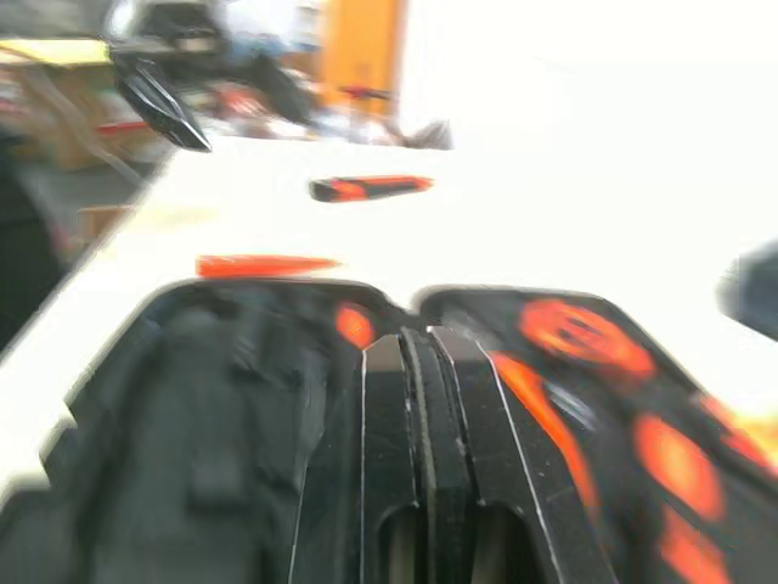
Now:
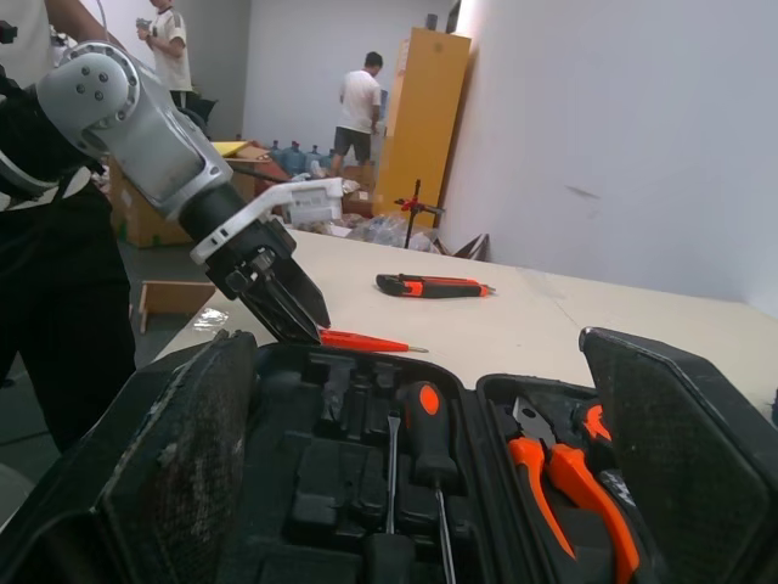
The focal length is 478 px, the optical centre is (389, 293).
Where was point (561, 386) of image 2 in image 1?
[508, 289]
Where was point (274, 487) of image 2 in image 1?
[176, 456]
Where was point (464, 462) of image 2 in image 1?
hidden
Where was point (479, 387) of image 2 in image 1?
[415, 302]
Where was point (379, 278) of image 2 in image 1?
[313, 184]
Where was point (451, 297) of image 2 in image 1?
[395, 196]
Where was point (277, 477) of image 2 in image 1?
[181, 443]
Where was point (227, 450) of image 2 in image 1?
on the gripper
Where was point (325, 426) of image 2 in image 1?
[240, 372]
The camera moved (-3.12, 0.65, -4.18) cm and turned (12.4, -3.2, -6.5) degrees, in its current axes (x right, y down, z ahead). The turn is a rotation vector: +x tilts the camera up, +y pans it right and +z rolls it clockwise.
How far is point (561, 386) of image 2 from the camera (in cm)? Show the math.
Match in image 1: (508, 289)
Lens distortion: small
With the camera's turn undone = (508, 289) rotated by (-12.4, 3.2, 6.5) degrees = (534, 410)
Shift in x = 534 - 561 = -27 px
Pixels from centre = 534 - 389 = 145 px
Depth = (focal length * move right - pixels from centre * move ahead) / shift = (478 * (-3.12) - 145 * (-4.18)) / (-27) = (-1491.36 - (-606.1)) / (-27) = -885.26 / (-27) = 32.8 cm
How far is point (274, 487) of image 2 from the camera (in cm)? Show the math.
Match in image 1: (176, 456)
Lens distortion: small
With the camera's turn undone = (176, 456) rotated by (-12.4, 3.2, 6.5) degrees = (164, 550)
Shift in x = 164 - 274 = -110 px
Pixels from centre = 164 - 389 = -225 px
Depth = (focal length * move right - pixels from centre * move ahead) / shift = (478 * (-3.12) - (-225) * (-4.18)) / (-110) = (-1491.36 - 940.5) / (-110) = -2431.86 / (-110) = 22.1 cm
